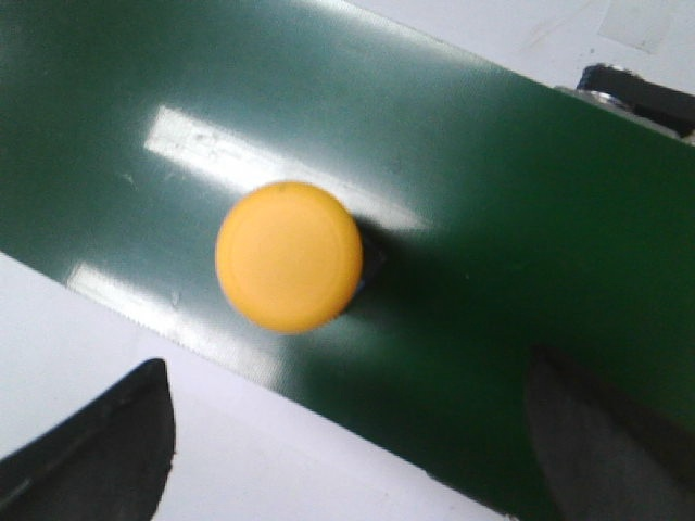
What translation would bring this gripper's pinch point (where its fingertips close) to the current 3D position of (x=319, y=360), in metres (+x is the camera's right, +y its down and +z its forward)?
(-0.012, 0.013, 0.095)

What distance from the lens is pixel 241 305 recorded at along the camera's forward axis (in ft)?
0.432

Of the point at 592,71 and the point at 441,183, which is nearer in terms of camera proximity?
the point at 441,183

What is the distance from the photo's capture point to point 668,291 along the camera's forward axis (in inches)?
7.71

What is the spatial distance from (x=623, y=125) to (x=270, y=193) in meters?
0.141

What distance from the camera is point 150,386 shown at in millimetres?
102

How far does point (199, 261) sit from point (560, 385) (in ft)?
0.510

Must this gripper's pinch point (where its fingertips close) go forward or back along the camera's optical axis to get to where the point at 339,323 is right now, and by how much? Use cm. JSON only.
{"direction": "forward", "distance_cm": 9.4}

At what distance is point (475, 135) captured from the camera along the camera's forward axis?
0.205 m

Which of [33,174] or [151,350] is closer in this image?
[33,174]

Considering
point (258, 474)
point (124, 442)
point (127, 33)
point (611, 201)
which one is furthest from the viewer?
point (258, 474)

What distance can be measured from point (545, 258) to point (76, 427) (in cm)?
16.7

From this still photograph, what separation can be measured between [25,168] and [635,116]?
0.798 ft

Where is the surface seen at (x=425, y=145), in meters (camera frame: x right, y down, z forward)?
(0.031, -0.039, 0.207)

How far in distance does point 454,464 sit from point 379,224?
9.5 cm

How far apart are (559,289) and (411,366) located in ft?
0.206

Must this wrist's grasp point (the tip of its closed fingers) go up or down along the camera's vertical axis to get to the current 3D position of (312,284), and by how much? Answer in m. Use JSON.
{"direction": "up", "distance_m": 0.023}

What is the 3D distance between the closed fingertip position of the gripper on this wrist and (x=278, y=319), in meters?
0.027

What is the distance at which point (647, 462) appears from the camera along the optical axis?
0.074 m

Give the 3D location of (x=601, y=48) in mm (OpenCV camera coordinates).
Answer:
(125, -97, 263)

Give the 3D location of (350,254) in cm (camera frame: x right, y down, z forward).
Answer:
(0.2, 0.2, 12.9)

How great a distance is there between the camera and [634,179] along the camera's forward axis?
197 millimetres

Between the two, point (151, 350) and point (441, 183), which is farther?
point (151, 350)

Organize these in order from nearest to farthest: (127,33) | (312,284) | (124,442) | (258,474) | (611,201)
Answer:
(124,442)
(312,284)
(611,201)
(127,33)
(258,474)

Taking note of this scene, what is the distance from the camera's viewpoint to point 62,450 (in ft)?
0.256

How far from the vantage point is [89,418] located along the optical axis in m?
0.088

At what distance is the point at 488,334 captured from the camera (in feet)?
0.667
